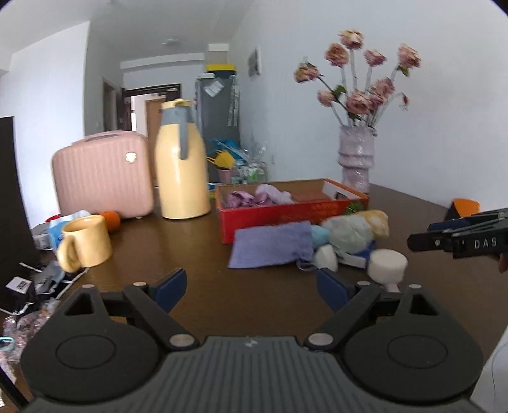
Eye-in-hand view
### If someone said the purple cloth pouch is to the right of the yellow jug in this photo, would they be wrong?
no

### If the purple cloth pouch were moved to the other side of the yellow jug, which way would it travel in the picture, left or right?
left

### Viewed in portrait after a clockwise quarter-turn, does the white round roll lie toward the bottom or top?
bottom

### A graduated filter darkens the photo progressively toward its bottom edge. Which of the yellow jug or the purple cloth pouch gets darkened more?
the purple cloth pouch

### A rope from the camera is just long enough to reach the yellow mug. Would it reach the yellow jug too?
no

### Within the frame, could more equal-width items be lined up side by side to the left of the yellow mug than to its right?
no

